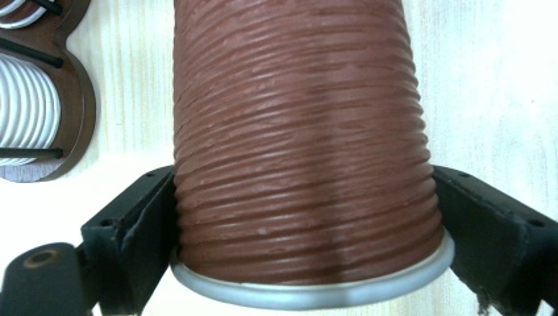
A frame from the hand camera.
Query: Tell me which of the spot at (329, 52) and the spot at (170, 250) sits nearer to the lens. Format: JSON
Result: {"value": "spot at (329, 52)"}
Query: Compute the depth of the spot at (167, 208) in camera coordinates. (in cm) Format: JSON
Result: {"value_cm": 8.0}
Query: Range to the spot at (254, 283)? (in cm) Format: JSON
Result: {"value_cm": 5.9}
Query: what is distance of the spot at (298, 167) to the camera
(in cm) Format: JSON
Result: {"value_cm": 5.9}
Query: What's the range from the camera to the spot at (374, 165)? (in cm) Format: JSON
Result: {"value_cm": 6.1}
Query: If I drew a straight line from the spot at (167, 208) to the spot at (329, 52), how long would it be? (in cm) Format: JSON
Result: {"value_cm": 5.9}
